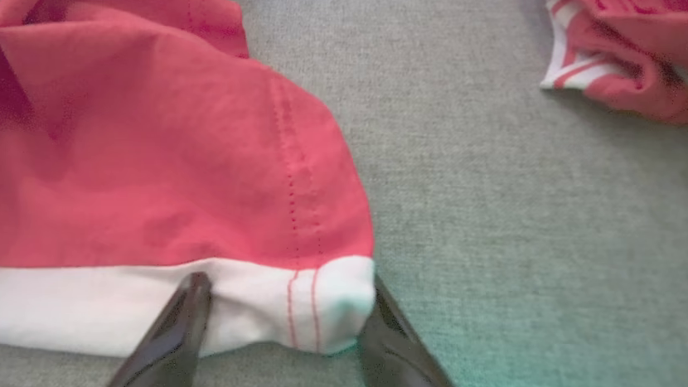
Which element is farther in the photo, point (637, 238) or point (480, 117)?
point (480, 117)

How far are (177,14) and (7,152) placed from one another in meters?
0.08

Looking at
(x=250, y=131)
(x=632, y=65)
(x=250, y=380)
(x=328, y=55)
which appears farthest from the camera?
(x=328, y=55)

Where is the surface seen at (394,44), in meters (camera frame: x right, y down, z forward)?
(0.018, -0.056, 0.170)

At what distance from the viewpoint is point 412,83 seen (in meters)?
0.15

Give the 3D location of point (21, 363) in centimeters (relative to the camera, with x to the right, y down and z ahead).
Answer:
(-8.0, 4.2, 8.5)

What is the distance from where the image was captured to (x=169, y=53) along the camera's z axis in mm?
109

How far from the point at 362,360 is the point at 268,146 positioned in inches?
2.31

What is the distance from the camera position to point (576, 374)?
0.307 ft

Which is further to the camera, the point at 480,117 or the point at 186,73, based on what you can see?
the point at 480,117

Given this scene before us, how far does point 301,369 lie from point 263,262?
28mm

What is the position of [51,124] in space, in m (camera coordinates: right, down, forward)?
(-0.087, -0.022, 0.113)

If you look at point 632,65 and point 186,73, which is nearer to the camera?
point 186,73

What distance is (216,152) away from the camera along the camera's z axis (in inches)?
4.17

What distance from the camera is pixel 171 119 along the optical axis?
108 millimetres

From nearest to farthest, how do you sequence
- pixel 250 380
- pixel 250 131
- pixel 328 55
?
1. pixel 250 380
2. pixel 250 131
3. pixel 328 55

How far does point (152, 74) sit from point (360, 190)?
6.4cm

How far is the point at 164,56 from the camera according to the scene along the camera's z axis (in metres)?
0.11

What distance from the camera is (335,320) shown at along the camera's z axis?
91mm

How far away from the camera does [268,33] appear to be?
0.17m

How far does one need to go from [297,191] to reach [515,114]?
3.16 inches

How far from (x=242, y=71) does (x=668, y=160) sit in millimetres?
125

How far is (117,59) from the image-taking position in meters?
0.11
